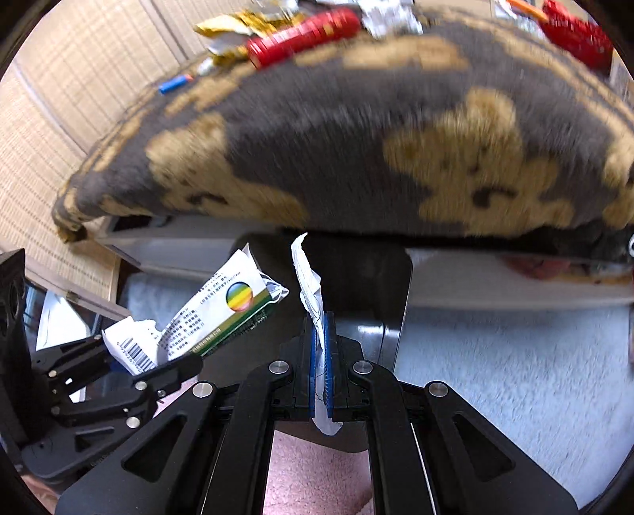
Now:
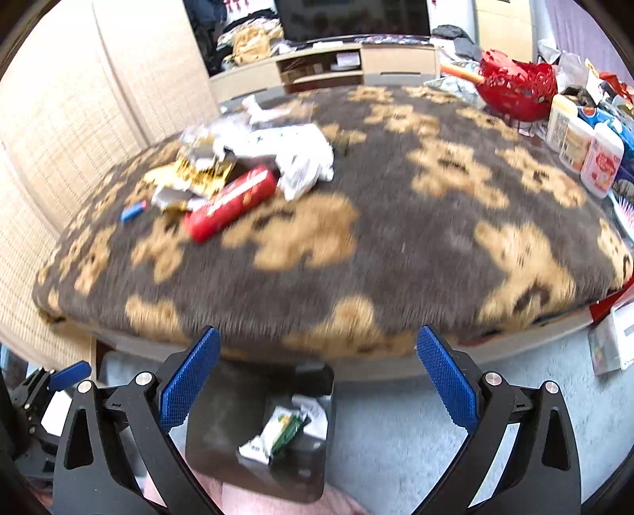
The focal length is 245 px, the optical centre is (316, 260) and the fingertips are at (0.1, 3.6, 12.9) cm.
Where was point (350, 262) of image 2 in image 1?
[469, 70]
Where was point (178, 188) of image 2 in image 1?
[241, 32]
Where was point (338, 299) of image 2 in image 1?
[470, 88]
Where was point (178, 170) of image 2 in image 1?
[240, 19]
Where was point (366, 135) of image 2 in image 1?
[445, 23]
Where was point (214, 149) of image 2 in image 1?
[283, 4]
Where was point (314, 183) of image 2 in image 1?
[404, 28]
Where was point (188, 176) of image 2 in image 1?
[251, 25]
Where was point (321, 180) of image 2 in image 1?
[410, 32]
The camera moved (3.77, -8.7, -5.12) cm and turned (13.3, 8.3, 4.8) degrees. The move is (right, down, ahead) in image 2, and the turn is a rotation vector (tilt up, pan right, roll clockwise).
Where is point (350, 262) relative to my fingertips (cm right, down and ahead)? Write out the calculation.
In image 1: (469, 70)
Lens distortion: too large to triangulate
Depth ≈ 16.5 cm
Right of the camera = (x - centre x) × depth / focal length = (350 - 316) × 16.5 / 245 = 2.3 cm
Down from the camera = (y - centre y) × depth / focal length = (262 - 260) × 16.5 / 245 = 0.1 cm
Offset = (right, down, depth) - fingertips = (2.3, 0.1, 16.5) - (0.1, 3.6, 12.9) = (2.2, -3.5, 3.6) cm
Between the fingers? no
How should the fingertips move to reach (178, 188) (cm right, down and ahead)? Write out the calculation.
In image 1: (241, 32)
Lens distortion: too large to triangulate
Depth ≈ 22.5 cm
Right of the camera ≈ -14.8 cm
Down from the camera ≈ -7.7 cm
Offset = (right, down, depth) - fingertips = (-14.8, -7.7, 22.5) - (0.1, 3.6, 12.9) = (-14.9, -11.3, 9.6) cm
Between the fingers? no
